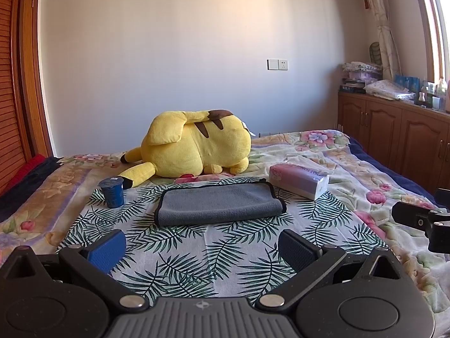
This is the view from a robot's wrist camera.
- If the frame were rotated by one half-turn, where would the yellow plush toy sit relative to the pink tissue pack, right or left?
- right
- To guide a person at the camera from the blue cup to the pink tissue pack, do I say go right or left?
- right
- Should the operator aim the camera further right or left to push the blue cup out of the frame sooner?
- right
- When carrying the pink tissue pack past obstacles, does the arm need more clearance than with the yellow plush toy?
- no
